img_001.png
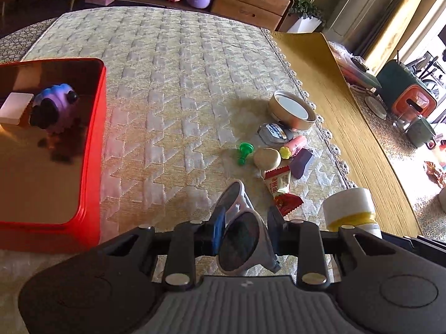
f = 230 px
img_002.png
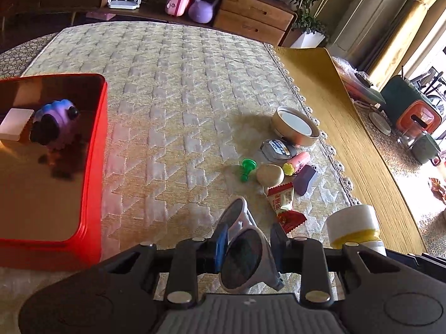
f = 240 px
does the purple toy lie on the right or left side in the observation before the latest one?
Left

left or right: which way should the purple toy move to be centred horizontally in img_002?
Right

